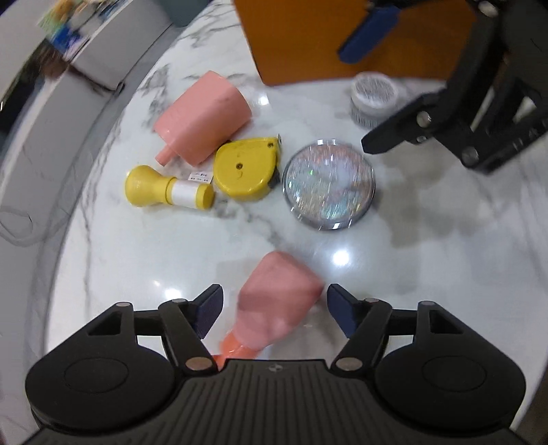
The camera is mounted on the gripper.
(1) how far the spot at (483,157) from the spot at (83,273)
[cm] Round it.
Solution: 35cm.
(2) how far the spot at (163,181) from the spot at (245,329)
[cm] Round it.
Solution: 14cm.
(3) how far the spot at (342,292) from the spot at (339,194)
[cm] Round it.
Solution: 8cm.
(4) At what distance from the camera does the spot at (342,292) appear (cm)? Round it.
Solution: 13cm.
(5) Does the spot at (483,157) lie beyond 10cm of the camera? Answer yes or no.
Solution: No.
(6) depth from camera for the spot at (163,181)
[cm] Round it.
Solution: 20cm.
